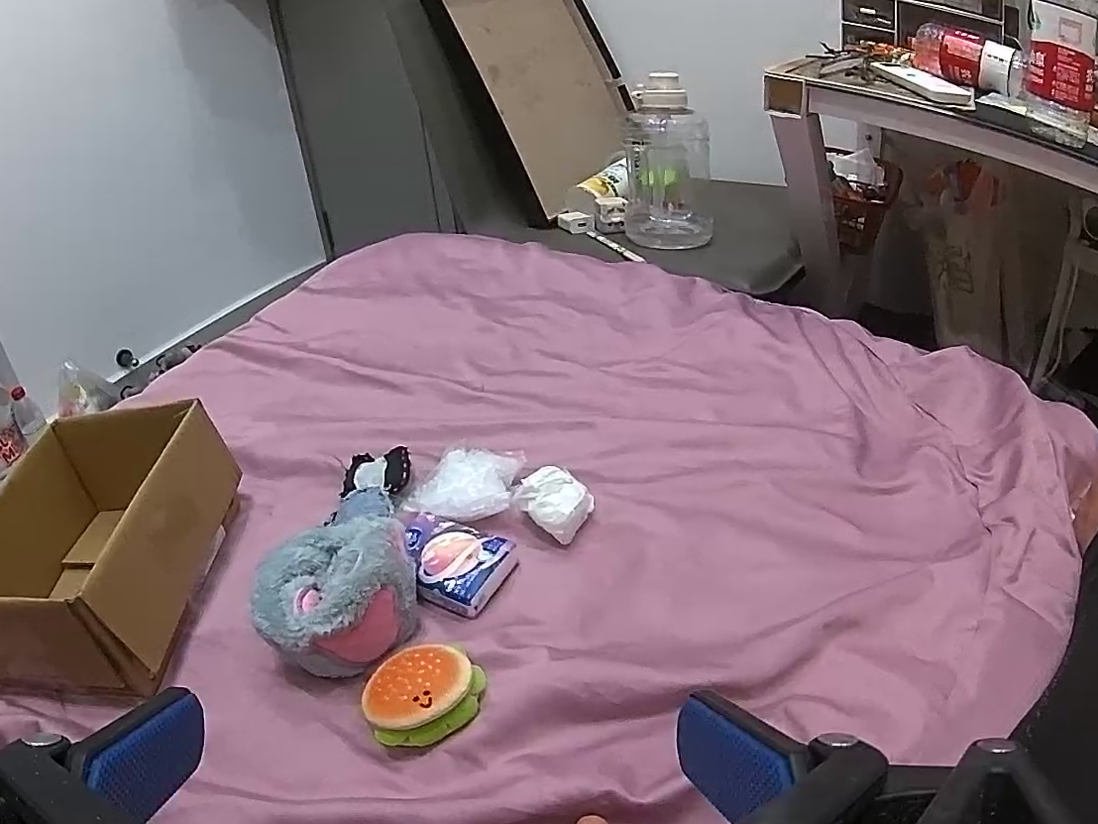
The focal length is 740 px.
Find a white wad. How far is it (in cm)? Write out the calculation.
Position in the image: (556, 502)
Edges: (526, 476), (583, 523)
Span in the image = sqrt((583 - 526)^2 + (523 - 476)^2) = 74 px
Real span ≈ 4.5 cm
Depth = focal length * real span / span in the image = 740 * 4.5 / 74 = 45.0 cm
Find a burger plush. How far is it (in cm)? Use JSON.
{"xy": [422, 695], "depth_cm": 35.9}
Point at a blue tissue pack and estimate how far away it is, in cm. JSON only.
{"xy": [467, 566], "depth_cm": 43.5}
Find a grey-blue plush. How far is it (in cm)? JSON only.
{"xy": [333, 601], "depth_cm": 37.7}
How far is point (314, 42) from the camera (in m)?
1.501
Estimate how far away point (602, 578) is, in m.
0.435
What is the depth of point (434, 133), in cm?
91.8
